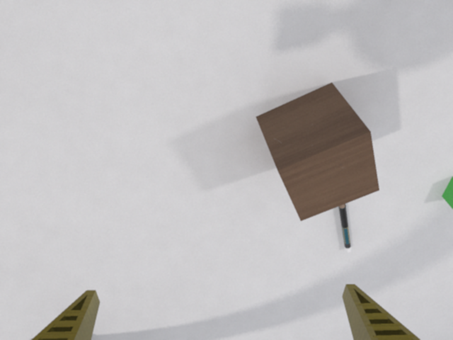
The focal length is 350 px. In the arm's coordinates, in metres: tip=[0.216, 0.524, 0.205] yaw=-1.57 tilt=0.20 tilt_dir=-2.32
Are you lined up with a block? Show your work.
Block: pixel (320, 151)
Going straight down, the gripper lands at: (185, 82)
Error right in the picture ≈ 0.077 m
Error up in the picture ≈ -0.023 m
Picture right, in the arm's axes = (cos(yaw), sin(yaw)) = (cos(-1.57), sin(-1.57)) = (0.001, -1.000)
Picture up, in the arm's axes = (-sin(yaw), cos(yaw)) = (1.000, 0.001)
Move = error right × picture right + error up × picture up = 0.077 × (0.001, -1.000) + (-0.023) × (1.000, 0.001) = (-0.023, -0.077) m
Goal = tip + move = (0.216, 0.524) + (-0.023, -0.077) = (0.193, 0.447) m
Distance to move = √((-0.023)² + (-0.077)²) = 0.080 m
Lined up (within 0.02 m)? 0.080 ≥ 0.02, so no
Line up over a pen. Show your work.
Pen: pixel (345, 227)
Going straight down, the gripper lands at: (185, 82)
Error right in the picture ≈ 0.156 m
Error up in the picture ≈ -0.186 m
Picture right, in the arm's axes = (cos(yaw), sin(yaw)) = (cos(-1.57), sin(-1.57)) = (0.001, -1.000)
Picture up, in the arm's axes = (-sin(yaw), cos(yaw)) = (1.000, 0.001)
Move = error right × picture right + error up × picture up = 0.156 × (0.001, -1.000) + (-0.186) × (1.000, 0.001) = (-0.186, -0.156) m
Goal = tip + move = (0.216, 0.524) + (-0.186, -0.156) = (0.030, 0.368) m
Distance to move = √((-0.186)² + (-0.156)²) = 0.243 m
Already lined up (within 0.02 m)? 0.243 ≥ 0.02, so no
